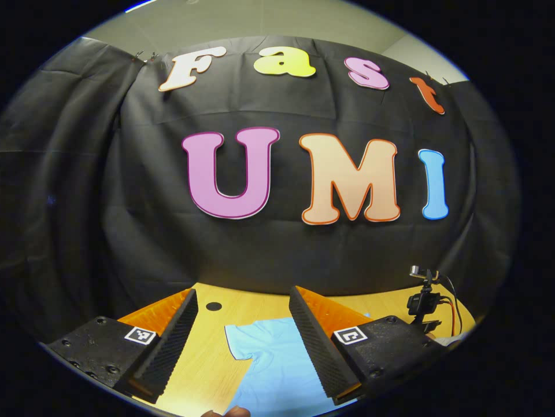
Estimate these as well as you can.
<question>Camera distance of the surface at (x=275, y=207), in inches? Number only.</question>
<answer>20.7</answer>
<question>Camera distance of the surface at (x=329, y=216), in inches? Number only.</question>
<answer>20.5</answer>
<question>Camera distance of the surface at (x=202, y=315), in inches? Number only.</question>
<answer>17.1</answer>
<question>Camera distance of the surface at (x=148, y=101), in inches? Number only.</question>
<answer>21.0</answer>
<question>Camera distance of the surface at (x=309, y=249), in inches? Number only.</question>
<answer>21.5</answer>
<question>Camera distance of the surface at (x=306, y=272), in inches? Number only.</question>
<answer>22.2</answer>
